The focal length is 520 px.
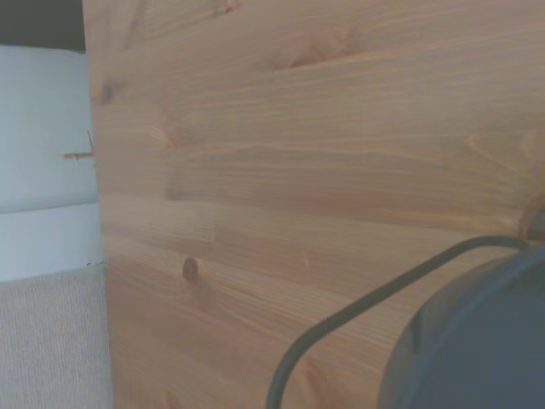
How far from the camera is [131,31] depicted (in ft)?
1.599

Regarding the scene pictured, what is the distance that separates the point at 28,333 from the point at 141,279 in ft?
0.519

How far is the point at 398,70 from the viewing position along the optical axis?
269 mm

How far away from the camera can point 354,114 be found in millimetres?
293

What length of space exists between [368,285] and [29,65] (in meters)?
1.857

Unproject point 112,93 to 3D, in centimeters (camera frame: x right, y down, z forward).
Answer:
(-16.0, -11.6, 53.4)

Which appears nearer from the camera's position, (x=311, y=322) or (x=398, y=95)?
(x=398, y=95)

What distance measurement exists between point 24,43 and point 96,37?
1.362m

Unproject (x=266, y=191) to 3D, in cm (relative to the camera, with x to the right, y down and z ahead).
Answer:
(-0.3, -1.1, 36.1)

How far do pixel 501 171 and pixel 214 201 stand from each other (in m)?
0.231

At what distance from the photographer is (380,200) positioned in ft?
0.938

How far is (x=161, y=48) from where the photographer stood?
45.0cm

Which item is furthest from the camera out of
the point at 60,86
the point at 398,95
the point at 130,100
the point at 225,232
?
the point at 60,86

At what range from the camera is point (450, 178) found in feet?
0.827

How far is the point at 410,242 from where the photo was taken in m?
0.273

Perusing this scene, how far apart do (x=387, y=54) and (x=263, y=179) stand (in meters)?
0.126

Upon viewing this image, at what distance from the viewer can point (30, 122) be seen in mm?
1852

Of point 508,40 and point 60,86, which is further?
point 60,86

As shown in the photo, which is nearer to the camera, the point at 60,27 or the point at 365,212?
the point at 365,212

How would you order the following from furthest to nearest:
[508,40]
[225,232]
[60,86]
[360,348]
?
[60,86], [225,232], [360,348], [508,40]

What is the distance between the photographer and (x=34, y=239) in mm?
1891

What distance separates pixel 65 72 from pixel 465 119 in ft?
6.272

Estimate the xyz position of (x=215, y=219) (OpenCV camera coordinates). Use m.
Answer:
(-0.044, 0.010, 0.413)
